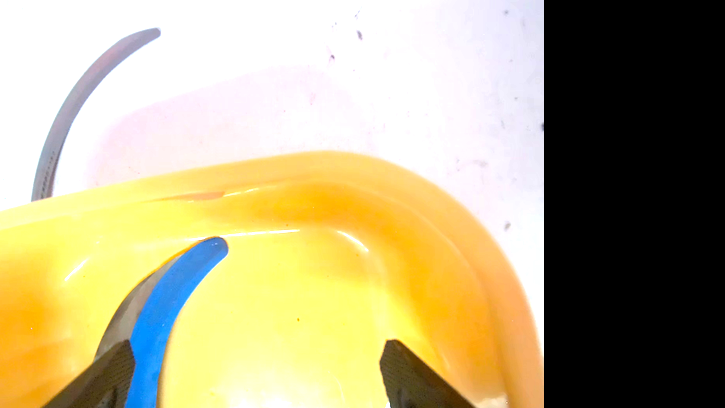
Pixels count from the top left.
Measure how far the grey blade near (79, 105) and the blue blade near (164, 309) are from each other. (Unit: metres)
0.151
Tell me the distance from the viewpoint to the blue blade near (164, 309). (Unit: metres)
0.153
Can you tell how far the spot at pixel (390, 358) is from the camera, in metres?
0.091
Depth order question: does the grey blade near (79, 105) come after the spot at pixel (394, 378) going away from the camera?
yes
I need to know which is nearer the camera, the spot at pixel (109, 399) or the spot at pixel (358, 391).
spot at pixel (109, 399)
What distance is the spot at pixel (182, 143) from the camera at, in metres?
0.167
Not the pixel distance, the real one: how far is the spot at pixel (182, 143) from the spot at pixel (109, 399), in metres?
0.128
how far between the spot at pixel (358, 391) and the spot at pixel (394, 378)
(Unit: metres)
0.062
